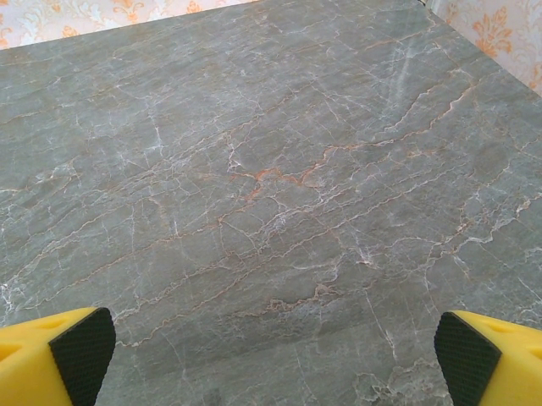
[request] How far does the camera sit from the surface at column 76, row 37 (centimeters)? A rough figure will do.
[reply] 35cm
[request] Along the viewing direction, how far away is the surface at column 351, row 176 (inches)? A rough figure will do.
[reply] 8in
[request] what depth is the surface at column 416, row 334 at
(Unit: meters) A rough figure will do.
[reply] 0.15m
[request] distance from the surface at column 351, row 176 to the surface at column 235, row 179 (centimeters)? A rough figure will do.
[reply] 7cm
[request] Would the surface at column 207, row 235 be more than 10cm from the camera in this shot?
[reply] yes
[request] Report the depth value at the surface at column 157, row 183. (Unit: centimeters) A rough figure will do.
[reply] 21cm
